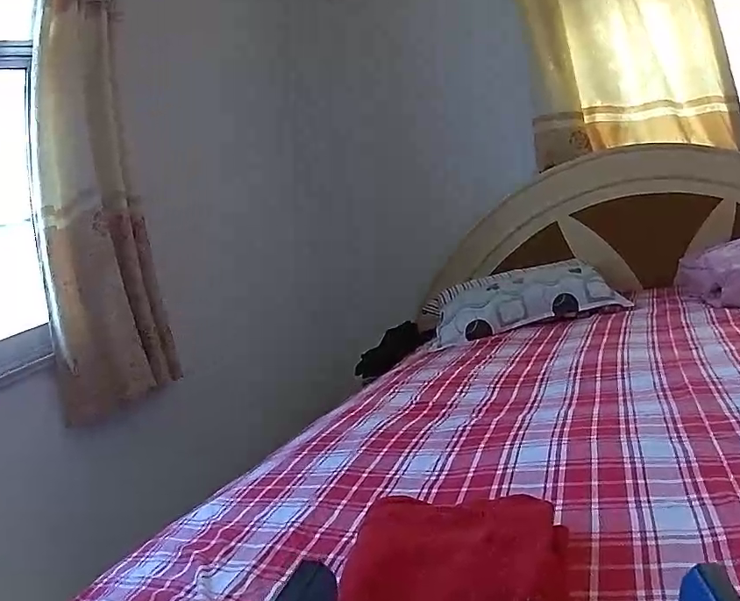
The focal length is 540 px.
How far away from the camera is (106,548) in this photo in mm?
1396

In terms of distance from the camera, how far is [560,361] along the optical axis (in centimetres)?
117.3

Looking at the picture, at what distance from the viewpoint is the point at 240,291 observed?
213.1 cm

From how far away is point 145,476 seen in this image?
1.585 m

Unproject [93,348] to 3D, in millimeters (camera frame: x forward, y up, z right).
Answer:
(1473, -93, -842)

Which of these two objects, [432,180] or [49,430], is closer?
[49,430]

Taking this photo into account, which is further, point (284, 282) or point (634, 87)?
point (284, 282)

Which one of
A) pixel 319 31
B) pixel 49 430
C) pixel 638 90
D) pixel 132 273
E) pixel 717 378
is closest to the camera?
pixel 717 378

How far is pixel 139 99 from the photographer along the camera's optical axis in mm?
1787

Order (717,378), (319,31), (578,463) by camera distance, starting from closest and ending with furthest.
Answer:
(578,463) → (717,378) → (319,31)

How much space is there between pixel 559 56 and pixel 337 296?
146.3cm

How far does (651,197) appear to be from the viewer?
1828 mm

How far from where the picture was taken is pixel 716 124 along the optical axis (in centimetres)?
170.5

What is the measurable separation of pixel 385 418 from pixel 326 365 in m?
1.482

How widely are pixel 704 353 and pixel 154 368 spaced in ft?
4.979

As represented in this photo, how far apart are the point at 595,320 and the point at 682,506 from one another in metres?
1.112

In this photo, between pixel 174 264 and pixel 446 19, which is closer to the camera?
pixel 174 264

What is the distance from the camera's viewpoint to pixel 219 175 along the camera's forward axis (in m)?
2.128

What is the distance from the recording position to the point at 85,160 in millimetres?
1478

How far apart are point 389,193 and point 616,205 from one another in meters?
0.985

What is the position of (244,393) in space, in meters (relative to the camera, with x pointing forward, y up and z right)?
(2.043, -0.338, -0.497)

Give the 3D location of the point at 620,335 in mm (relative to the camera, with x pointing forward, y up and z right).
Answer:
(1277, -76, 638)

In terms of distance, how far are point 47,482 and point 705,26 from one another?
2.714m
